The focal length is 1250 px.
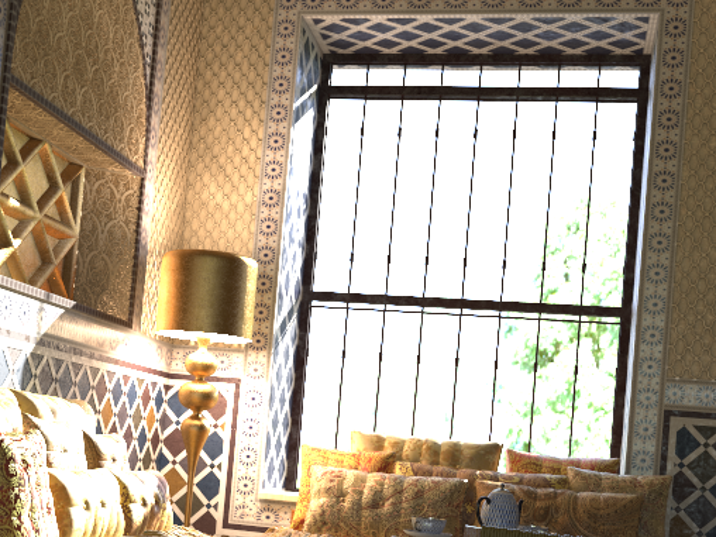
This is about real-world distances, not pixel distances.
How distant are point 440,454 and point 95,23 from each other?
13.2 feet

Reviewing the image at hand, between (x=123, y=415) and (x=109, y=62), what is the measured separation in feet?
8.43

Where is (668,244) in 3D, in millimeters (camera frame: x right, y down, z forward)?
(2331, -163, 9795)

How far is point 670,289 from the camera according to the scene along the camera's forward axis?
9.74 metres

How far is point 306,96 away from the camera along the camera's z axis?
430 inches

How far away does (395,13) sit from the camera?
10.4 meters

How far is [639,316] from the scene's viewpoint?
9735 mm

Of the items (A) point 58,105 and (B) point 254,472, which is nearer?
(A) point 58,105

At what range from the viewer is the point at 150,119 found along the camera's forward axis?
9.47 metres

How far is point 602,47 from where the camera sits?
35.8 ft

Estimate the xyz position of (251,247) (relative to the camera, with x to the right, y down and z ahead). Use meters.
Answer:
(-0.88, -0.17, 10.33)

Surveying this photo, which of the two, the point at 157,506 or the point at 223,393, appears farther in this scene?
the point at 223,393

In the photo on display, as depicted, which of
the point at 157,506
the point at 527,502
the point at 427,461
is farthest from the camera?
the point at 427,461

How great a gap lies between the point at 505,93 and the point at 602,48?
34.0 inches

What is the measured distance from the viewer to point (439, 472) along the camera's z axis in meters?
9.30

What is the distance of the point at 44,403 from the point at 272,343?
10.4 feet

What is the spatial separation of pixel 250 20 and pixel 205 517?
4.16 meters

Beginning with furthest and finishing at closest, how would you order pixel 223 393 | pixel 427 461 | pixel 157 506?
1. pixel 223 393
2. pixel 427 461
3. pixel 157 506

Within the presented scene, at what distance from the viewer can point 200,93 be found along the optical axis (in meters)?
10.6

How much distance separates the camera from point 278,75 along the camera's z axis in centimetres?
1052

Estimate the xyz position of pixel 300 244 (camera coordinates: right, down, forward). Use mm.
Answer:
(-505, -206, 11010)

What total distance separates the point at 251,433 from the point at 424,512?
179cm

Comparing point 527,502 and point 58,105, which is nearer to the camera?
point 58,105
